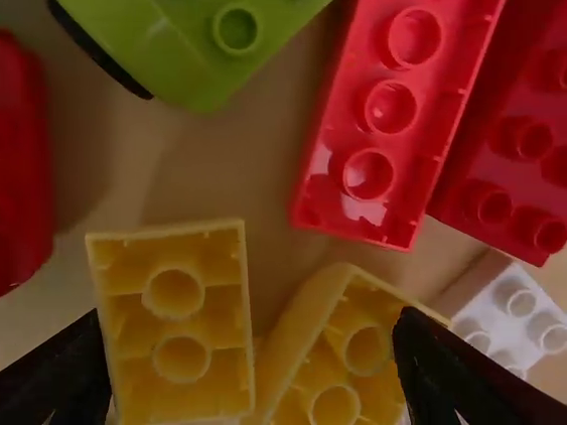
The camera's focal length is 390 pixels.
How far across, left or right, is the white block at [507, 309] from the jaws (cm)? Just the number. Use signs: + is right.

+7

After going 4 cm forward, am I still short of the red upturned block at [396, 104]? Yes or no?

no

Lateral offset, tool tip to the red upturned block at [396, 104] (cm)? Just the number. Positive means right.

+3

Estimate the camera's range to the dark red block at [517, 143]. Give it in cm. Just the number.

9

Next target the green block at [216, 23]: what gripper-frame move gets the fingertips there (cm)? Just the number. Positive means right and up and forward.

(-1, +7, +1)

To grab the dark red block at [517, 143], do I steer left or right?

right

Vertical misalignment, gripper frame, to the red upturned block at [396, 104]: how much and which way (cm)? Just the number. Positive means up.

+5

